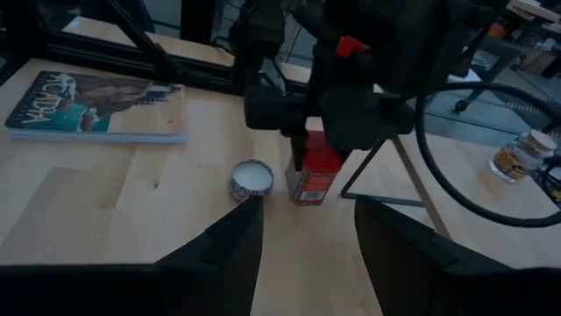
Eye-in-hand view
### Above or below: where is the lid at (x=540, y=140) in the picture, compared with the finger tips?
above

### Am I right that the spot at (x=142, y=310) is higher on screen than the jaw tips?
no

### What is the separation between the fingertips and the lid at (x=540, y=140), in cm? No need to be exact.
36 cm

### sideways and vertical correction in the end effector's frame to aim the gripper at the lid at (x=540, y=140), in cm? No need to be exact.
right 29 cm, then down 4 cm

